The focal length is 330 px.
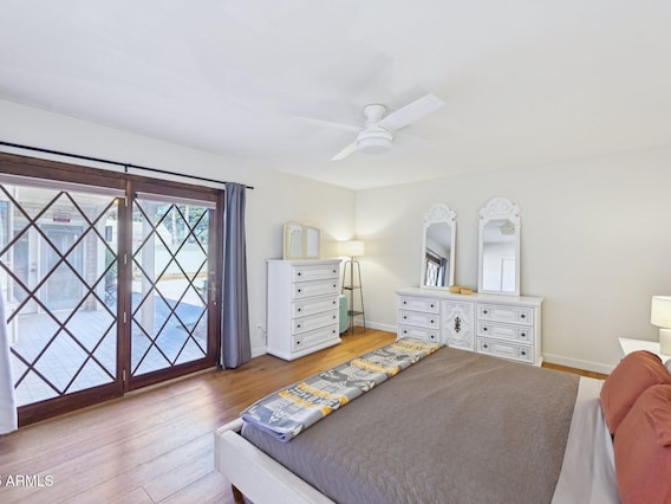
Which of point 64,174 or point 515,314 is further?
point 515,314

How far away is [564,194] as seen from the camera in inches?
145

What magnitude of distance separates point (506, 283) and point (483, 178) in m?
1.42

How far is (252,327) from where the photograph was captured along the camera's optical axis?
4.10 meters

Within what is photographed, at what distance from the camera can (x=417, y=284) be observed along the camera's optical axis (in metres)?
4.99

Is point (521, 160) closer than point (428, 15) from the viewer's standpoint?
No

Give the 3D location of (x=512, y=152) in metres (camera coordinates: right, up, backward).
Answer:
(1.90, 1.07, -3.42)

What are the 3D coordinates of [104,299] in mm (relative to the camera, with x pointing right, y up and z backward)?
(-2071, -430, -2997)

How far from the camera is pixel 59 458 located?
2.16 meters

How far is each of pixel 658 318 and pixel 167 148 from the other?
4.55 meters

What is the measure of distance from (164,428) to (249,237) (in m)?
2.19

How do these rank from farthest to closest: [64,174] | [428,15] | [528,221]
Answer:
1. [528,221]
2. [64,174]
3. [428,15]

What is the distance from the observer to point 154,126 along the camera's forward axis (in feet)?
9.52

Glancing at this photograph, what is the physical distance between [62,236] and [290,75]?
236 cm

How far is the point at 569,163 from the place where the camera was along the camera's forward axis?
12.0ft

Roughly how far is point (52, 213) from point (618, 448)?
12.6 ft

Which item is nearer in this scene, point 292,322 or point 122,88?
point 122,88

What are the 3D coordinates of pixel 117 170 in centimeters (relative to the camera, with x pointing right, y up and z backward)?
(-197, 73, -302)

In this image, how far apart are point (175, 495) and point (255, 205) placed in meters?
3.00

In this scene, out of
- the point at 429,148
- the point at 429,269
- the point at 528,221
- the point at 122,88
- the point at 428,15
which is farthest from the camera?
the point at 429,269

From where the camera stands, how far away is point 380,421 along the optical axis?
5.16 feet

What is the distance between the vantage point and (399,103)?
227 centimetres

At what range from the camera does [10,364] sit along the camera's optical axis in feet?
7.89
